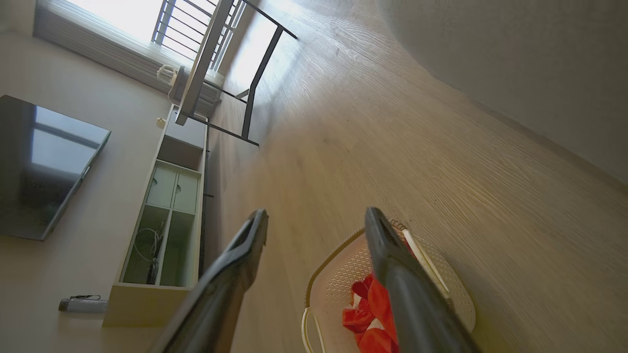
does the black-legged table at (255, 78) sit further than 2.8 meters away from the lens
No
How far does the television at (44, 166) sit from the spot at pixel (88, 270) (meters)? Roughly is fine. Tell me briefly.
Best guess: 0.8 meters.
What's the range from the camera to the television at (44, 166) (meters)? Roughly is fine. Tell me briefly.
About 1.5 meters from the camera.
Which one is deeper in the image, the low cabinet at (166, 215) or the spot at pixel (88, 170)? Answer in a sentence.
The spot at pixel (88, 170), it's more distant.
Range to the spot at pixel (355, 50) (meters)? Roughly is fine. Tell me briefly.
Close to 1.0 meters.
